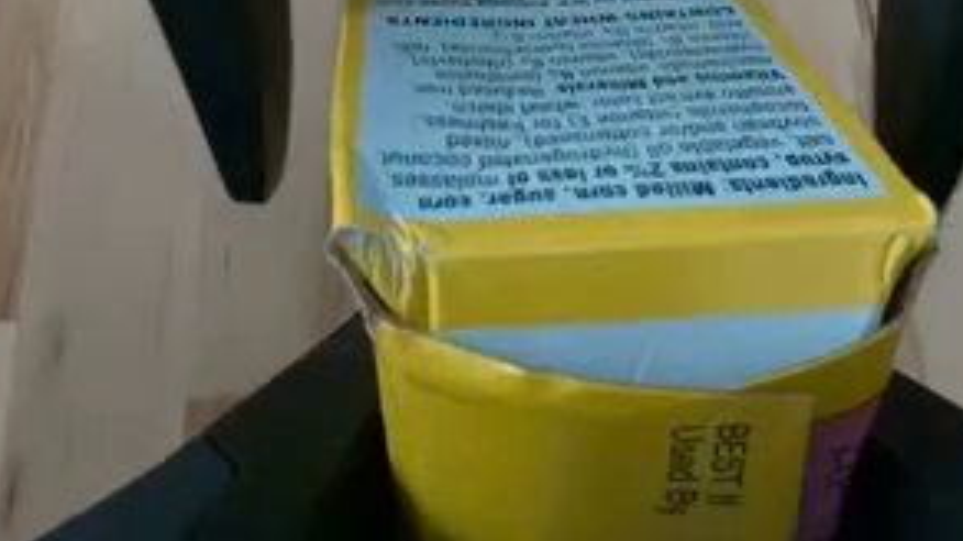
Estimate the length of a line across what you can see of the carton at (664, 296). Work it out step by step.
Physical span ≈ 3.4 cm
Opposite edges: (365, 300), (892, 294)
Span in pixels = sqrt((892 - 365)^2 + (300 - 294)^2) = 527 px
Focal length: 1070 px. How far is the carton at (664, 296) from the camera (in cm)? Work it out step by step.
Distance from the camera = focal length * physical span / span in pixels = 1070 * 3.4 / 527 = 6.9 cm
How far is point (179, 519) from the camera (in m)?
0.063
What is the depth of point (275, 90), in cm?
11.0
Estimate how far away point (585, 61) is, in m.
0.089
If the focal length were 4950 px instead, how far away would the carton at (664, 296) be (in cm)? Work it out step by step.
Distance from the camera = focal length * physical span / span in pixels = 4950 * 3.4 / 527 = 31.9 cm
